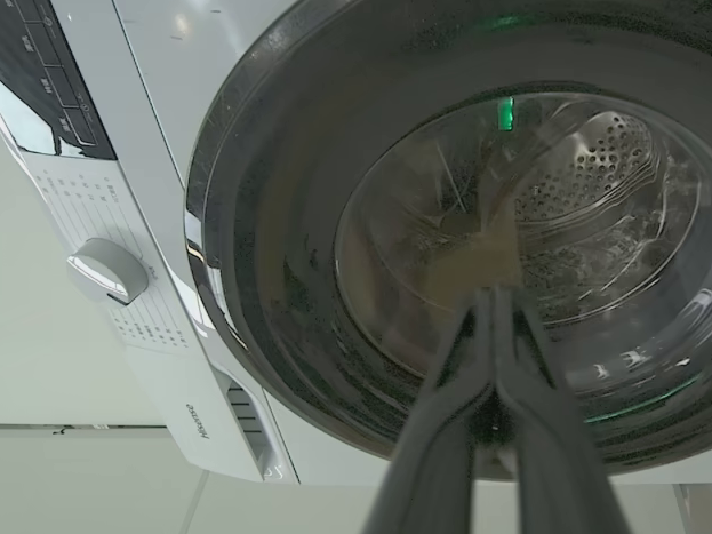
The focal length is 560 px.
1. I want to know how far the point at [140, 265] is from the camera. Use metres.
~0.508 metres
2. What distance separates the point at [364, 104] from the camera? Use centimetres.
~32.2 centimetres
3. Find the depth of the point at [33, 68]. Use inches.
~16.9 inches
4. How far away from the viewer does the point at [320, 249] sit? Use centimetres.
~40.6 centimetres
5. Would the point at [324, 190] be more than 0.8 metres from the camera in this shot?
No
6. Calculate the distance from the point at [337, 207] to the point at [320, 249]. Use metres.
~0.042 metres
